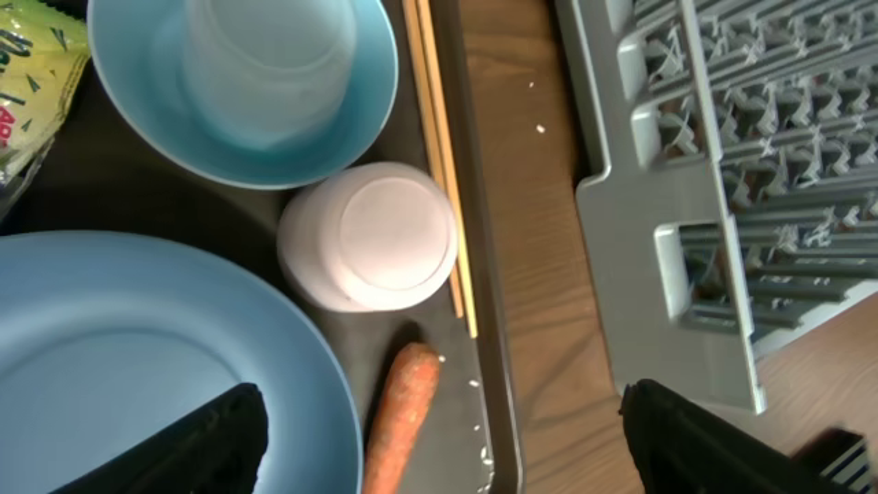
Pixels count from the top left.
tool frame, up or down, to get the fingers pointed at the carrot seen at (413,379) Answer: down
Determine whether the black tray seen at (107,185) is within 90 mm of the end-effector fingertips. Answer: no
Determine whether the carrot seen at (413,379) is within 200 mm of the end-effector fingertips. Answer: yes
